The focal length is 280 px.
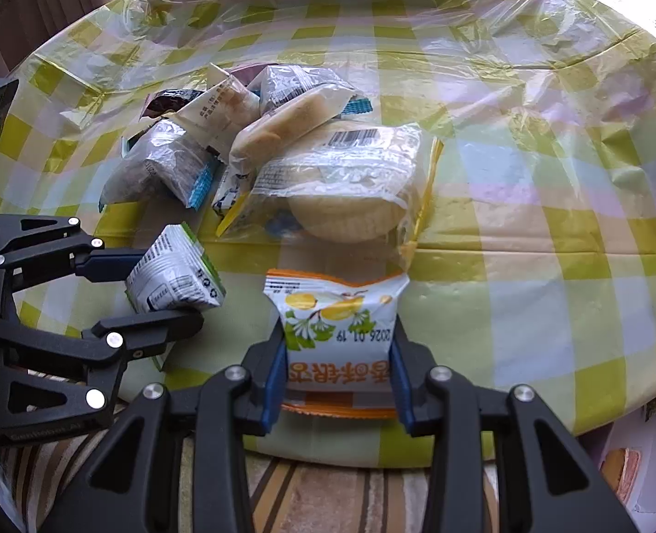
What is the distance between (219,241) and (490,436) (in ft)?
0.592

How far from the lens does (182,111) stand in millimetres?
140

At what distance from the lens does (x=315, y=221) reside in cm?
12.7

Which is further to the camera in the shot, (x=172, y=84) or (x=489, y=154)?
(x=172, y=84)

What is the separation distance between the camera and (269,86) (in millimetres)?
167

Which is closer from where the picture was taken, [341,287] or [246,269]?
[341,287]

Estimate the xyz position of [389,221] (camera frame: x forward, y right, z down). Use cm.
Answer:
(10.9, 2.4, -1.8)

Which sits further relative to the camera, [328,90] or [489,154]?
[489,154]

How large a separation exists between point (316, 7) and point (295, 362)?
53.8 centimetres

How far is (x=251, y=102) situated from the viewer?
161 millimetres

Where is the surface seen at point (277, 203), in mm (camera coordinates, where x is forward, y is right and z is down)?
(130, -24, -30)

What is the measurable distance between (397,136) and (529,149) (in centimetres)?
14.1

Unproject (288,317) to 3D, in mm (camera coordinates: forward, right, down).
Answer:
(102, -14, 19)

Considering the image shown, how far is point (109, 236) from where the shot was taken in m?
0.171

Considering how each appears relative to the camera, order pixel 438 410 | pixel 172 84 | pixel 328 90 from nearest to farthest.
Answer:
pixel 438 410 → pixel 328 90 → pixel 172 84

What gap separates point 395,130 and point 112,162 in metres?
0.272

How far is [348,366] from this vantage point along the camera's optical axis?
9.8cm

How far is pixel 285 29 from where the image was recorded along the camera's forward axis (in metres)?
0.312

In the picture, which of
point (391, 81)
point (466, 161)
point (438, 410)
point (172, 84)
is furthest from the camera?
point (172, 84)

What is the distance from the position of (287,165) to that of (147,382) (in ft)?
0.468

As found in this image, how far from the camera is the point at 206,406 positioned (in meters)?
0.066

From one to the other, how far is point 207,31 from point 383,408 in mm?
565

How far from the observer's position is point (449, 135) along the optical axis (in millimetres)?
180
